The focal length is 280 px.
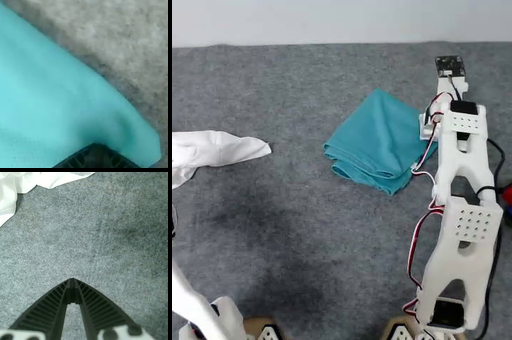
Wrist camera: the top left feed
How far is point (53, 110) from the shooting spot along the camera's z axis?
12.5 cm

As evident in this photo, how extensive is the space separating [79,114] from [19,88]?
0.091 feet

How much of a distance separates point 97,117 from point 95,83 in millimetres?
15

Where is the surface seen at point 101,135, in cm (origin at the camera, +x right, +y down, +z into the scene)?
(0.8, 2.3, 12.3)

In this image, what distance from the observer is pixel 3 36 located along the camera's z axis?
0.418ft

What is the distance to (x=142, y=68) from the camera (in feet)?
0.43

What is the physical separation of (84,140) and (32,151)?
0.02 meters

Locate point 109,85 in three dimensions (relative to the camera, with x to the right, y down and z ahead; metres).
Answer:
(0.011, 0.001, 0.122)

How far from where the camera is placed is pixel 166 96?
129 mm

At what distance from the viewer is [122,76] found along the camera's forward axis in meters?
0.13

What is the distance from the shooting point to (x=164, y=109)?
129 mm

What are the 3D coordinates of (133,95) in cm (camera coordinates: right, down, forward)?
(2.3, 0.5, 13.1)

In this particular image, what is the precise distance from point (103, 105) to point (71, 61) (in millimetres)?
24

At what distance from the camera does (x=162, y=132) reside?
0.423 feet

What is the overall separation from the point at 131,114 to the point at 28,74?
48 mm

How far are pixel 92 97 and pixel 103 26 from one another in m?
0.04

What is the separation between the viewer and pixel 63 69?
0.412 ft

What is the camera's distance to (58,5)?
13.5 cm
